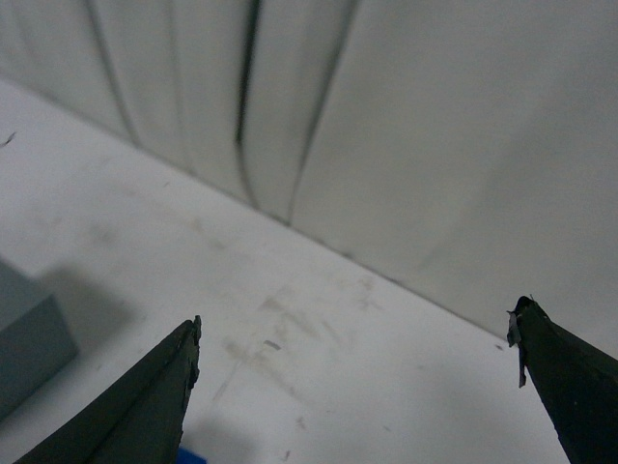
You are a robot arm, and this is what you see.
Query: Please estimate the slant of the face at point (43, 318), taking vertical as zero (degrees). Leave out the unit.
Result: 1
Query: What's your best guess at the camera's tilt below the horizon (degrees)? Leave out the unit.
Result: 43
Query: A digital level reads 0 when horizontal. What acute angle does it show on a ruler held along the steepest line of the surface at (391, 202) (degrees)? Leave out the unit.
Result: 79
